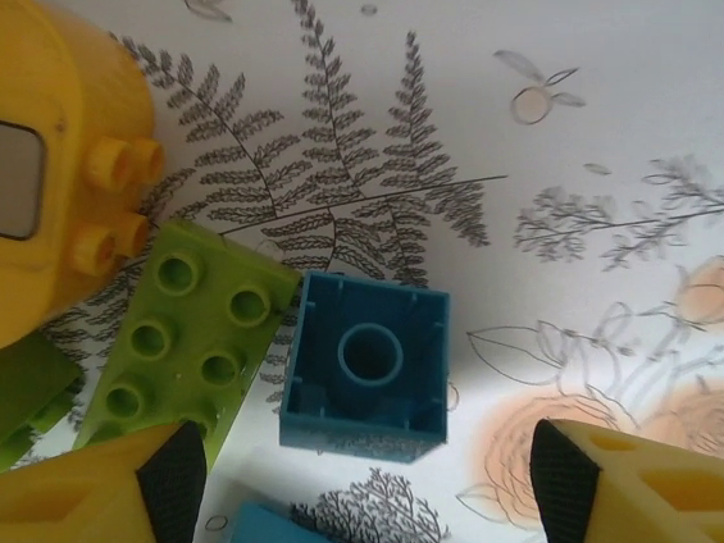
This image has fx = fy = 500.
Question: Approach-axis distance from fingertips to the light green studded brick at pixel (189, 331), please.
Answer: approx. 0.022 metres

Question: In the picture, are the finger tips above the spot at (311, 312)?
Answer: no

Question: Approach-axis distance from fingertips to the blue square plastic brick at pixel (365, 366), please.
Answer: approx. 0.019 metres

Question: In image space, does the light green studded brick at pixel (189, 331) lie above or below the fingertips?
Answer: above

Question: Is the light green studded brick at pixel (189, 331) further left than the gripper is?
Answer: yes

